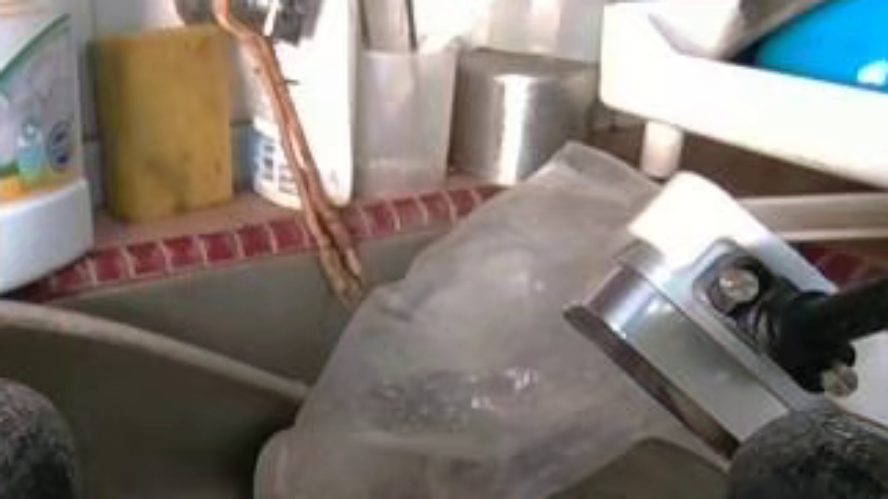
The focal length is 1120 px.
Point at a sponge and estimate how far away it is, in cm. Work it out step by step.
Pixel: (161, 78)
Edges: (158, 32), (175, 214)
Apparent span = √((175 - 158)² + (214 - 32)²) = 183 px
Actual span ≈ 8.8 cm
Depth = focal length × actual span / apparent span = 1120 × 8.8 / 183 = 53.9 cm
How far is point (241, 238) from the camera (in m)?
0.543
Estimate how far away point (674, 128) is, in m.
0.612
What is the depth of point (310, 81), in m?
0.547
